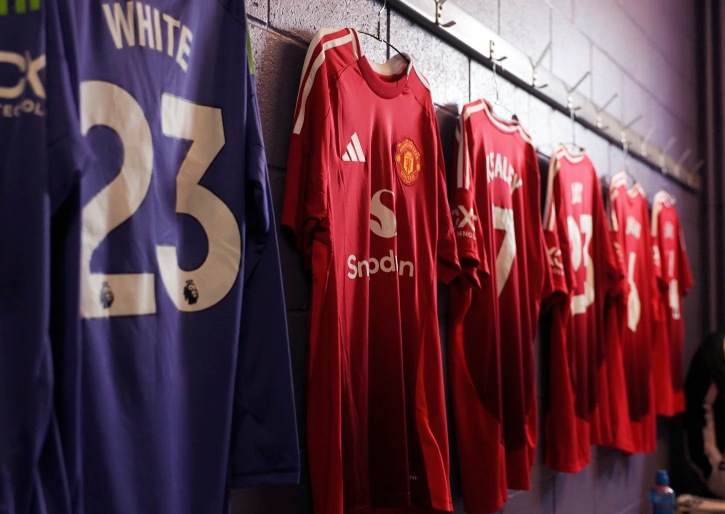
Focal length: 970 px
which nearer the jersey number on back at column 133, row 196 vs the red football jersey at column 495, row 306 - the jersey number on back
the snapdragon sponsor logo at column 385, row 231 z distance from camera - 1.5 metres
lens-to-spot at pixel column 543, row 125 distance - 2.1 metres
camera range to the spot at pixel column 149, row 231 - 1.1 metres
